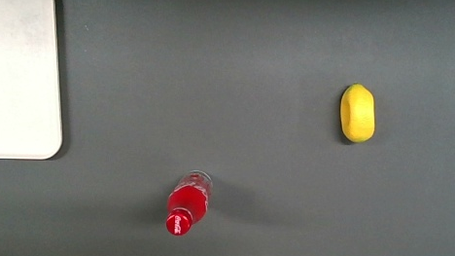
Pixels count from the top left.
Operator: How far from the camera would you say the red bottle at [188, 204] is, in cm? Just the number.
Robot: 45.4
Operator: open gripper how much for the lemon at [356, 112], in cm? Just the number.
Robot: 5.5
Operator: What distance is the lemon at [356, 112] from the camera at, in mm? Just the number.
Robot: 544
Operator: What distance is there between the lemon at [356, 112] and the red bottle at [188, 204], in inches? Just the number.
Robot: 10.9
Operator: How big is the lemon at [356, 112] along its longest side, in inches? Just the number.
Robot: 3.4
